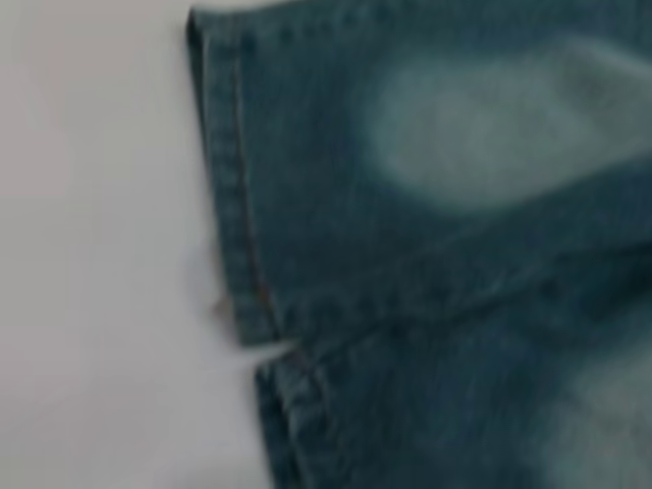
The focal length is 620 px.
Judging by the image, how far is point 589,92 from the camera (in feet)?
1.06

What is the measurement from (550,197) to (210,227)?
0.522ft

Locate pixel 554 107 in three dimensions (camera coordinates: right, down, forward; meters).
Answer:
(0.120, -0.071, 0.319)

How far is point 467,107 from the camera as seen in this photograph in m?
0.32

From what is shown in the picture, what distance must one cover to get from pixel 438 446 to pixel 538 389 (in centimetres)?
4.9

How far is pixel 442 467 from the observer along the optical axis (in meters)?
0.25

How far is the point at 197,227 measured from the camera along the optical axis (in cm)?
28.9

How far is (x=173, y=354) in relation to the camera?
0.26 meters

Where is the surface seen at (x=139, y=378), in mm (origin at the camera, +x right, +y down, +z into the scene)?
(-75, 55, 260)

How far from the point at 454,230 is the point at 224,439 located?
136 millimetres

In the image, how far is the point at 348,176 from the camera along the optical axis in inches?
11.78

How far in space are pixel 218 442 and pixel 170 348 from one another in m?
0.04

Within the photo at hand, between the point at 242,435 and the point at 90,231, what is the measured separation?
0.386 feet

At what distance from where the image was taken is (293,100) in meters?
0.32

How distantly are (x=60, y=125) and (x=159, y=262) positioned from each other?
9.2cm

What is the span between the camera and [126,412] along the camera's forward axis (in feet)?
0.83

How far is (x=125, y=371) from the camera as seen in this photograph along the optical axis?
0.26 m

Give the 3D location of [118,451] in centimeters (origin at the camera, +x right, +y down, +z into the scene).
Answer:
(-7.9, 8.1, 24.8)
